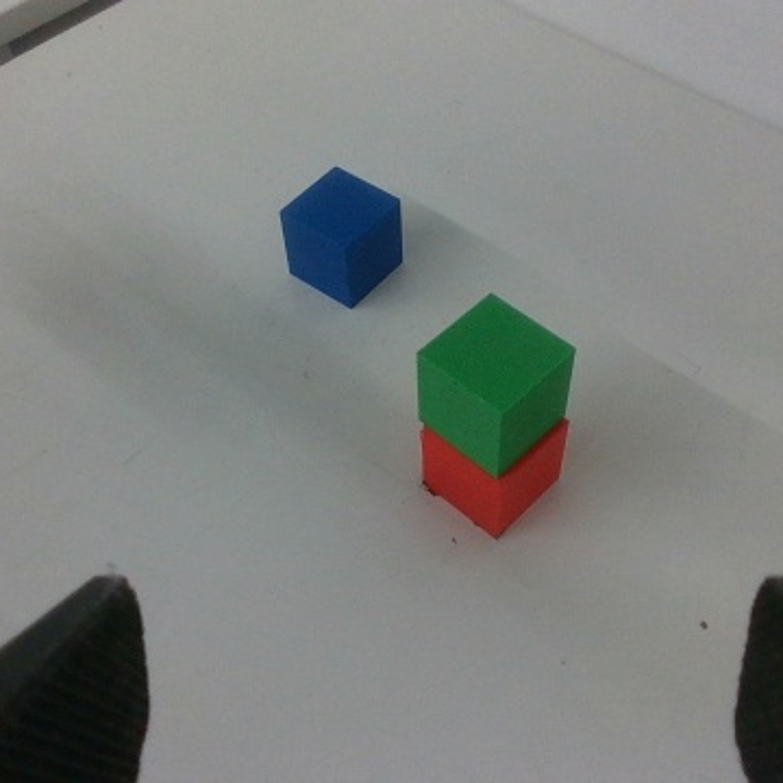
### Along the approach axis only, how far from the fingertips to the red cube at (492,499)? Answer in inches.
12.5 in.

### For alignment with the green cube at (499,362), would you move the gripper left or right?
Right.

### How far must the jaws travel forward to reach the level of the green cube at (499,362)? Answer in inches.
11.8 in.

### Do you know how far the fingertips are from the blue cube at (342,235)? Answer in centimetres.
44.6 cm.

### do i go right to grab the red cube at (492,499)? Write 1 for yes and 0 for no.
1

